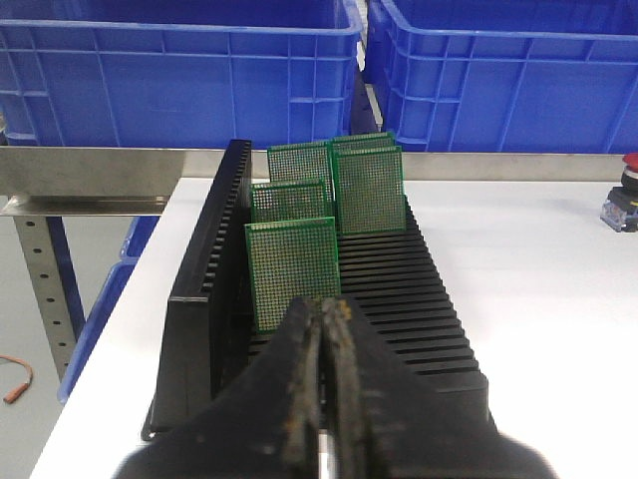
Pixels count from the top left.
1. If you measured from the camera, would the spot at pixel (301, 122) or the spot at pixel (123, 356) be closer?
the spot at pixel (123, 356)
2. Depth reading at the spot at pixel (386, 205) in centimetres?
44cm
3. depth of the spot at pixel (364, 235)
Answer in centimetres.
43cm
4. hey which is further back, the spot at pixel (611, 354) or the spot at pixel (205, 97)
the spot at pixel (205, 97)
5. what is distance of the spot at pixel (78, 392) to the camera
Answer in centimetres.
32cm
